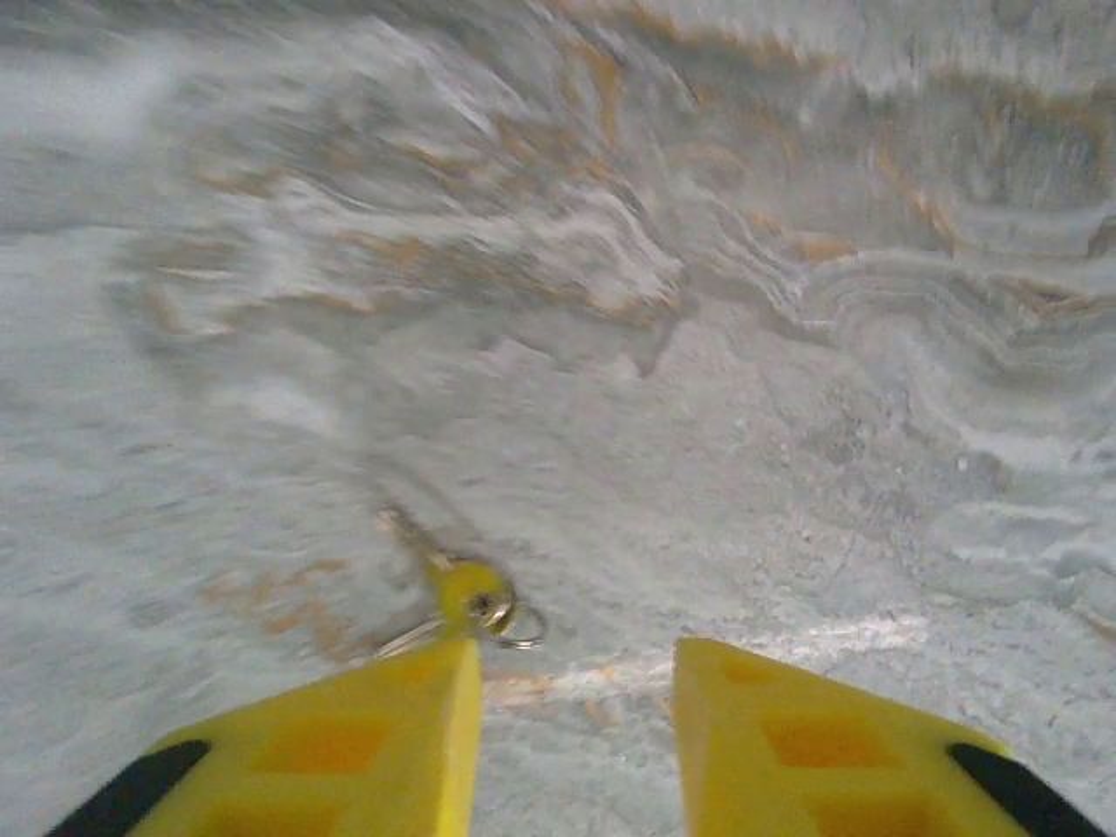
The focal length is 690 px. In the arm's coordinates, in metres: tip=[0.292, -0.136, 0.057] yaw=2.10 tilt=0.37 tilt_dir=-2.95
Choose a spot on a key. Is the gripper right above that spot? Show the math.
Key: at (471, 593)
Spot straight below the gripper: (546, 570)
Gap right in the picture ≈ -0.015 m
Gap up in the picture ≈ -0.004 m
Picture right, in the arm's axes = (cos(yaw), sin(yaw)) = (cos(2.10), sin(2.10)) = (-0.505, 0.863)
Picture up, in the arm's axes = (-sin(yaw), cos(yaw)) = (-0.863, -0.505)
Move = gap right * picture right + gap up * picture up = -0.015 * (-0.505, 0.863) + (-0.004) * (-0.863, -0.505) = (0.011, -0.011) m
Goal = tip + move = (0.292, -0.136) + (0.011, -0.011) = (0.303, -0.147) m
Distance to move = sqrt(0.011^2 + (-0.011)^2) = 0.016 m
Lined up (within 0.02 m)? 0.016 < 0.02, so yes
